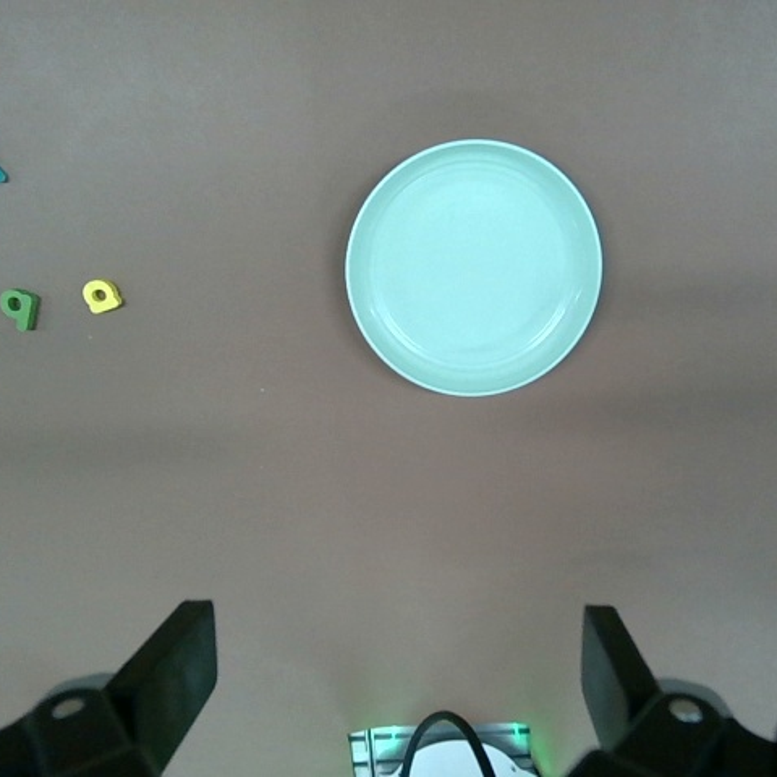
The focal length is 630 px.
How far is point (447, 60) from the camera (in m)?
0.456
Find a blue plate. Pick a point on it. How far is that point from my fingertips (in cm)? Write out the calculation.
Where the fingertips would meet: pixel (404, 619), depth ≈ 16.4 cm
Blue plate: pixel (471, 266), depth ≈ 50.2 cm
Forward = object depth - fingertip depth = 50.2 - 16.4 = 33.8 cm
Right of the fingertips ≈ 3.1 cm
Down from the fingertips ≈ -16.0 cm
Distance = sqrt(forward^2 + right^2 + down^2) = sqrt(33.8^2 + 3.1^2 + (-16.0)^2) = 37.5 cm
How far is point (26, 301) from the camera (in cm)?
50.4
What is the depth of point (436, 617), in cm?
62.6
